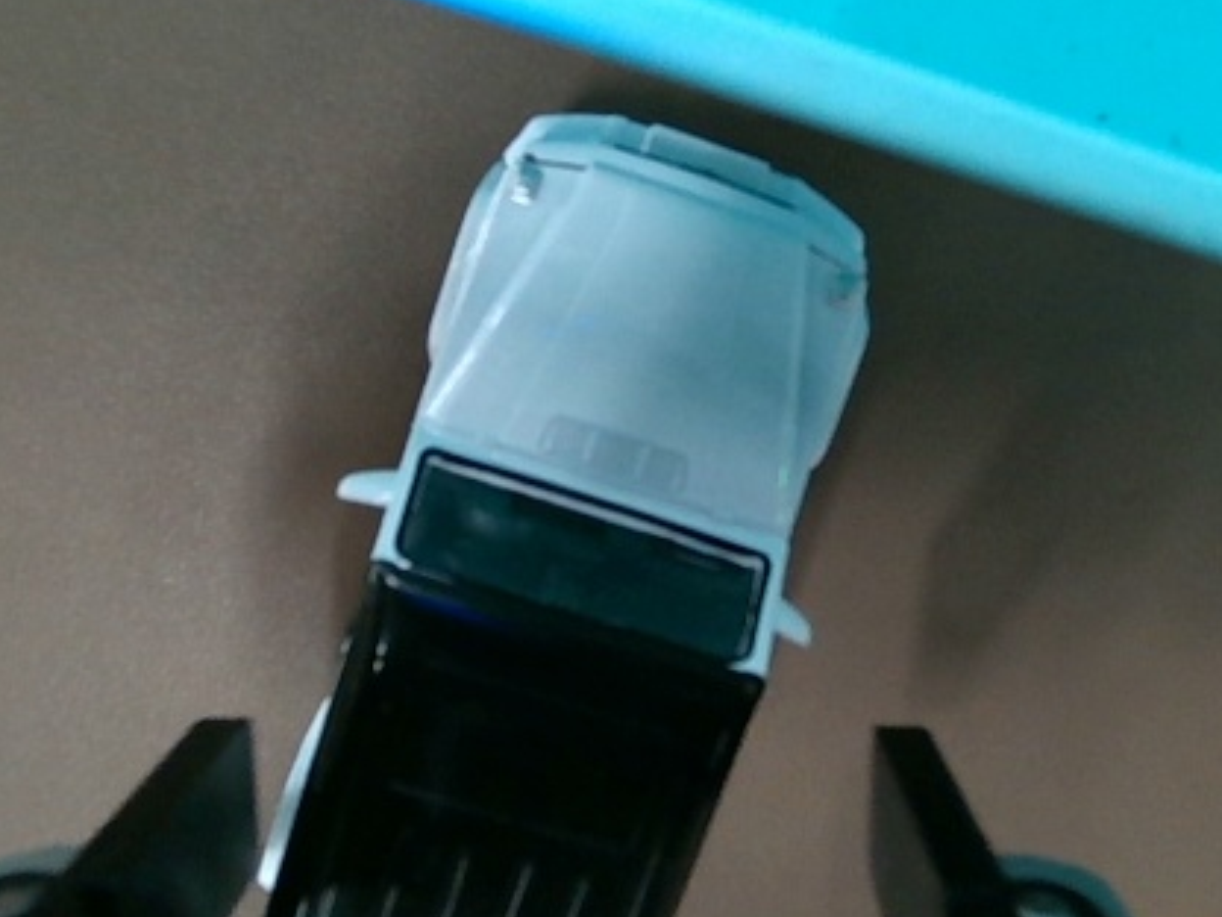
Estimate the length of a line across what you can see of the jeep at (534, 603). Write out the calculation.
Real size ≈ 4.2 cm
Opposite edges: (369, 568), (771, 655)
Apparent size = √((771 − 369)² + (655 − 568)²) = 411 px
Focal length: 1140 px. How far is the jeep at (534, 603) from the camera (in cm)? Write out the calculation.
Depth = focal length × real size ÷ apparent size = 1140 × 4.2 ÷ 411 = 11.6 cm
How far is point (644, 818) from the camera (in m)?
0.117
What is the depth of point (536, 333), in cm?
12.3
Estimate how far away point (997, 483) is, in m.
0.165
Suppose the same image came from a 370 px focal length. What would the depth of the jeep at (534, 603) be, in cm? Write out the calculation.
Depth = focal length × real size ÷ apparent size = 370 × 4.2 ÷ 411 = 3.8 cm
